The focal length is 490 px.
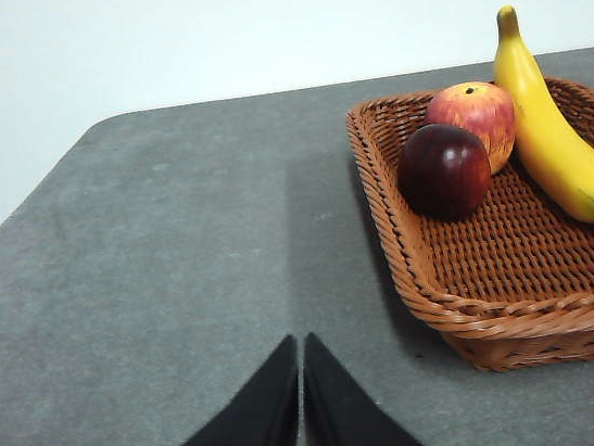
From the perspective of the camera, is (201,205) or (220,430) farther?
(201,205)

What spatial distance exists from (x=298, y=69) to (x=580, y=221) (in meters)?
0.47

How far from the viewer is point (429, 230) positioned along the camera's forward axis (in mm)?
351

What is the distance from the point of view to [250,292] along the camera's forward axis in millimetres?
337

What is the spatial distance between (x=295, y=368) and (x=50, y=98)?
28.34 inches

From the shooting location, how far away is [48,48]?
66.9cm

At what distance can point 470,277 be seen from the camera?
30.4 centimetres

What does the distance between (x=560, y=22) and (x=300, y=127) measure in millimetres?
413

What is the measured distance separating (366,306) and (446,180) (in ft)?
0.33

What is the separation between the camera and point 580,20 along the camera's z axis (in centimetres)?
69.1

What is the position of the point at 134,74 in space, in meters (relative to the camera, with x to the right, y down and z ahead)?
(-0.226, -0.207, 0.692)

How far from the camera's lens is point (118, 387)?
28.0 centimetres

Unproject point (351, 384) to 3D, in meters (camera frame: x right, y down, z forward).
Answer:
(0.010, 0.031, 0.094)

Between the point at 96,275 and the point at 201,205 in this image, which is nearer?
the point at 96,275

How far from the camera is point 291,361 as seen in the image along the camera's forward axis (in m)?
0.10

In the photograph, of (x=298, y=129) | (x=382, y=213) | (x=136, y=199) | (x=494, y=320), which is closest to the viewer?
(x=494, y=320)

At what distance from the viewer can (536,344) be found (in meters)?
0.23

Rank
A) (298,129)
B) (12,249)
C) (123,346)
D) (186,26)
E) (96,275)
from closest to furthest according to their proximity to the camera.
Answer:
(123,346)
(96,275)
(12,249)
(298,129)
(186,26)

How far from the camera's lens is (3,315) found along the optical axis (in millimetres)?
353

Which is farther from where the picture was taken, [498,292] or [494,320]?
[498,292]

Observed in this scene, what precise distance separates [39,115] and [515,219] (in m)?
0.65

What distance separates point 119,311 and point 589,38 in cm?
72.7

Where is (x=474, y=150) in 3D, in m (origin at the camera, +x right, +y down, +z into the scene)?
(0.119, -0.049, 0.332)
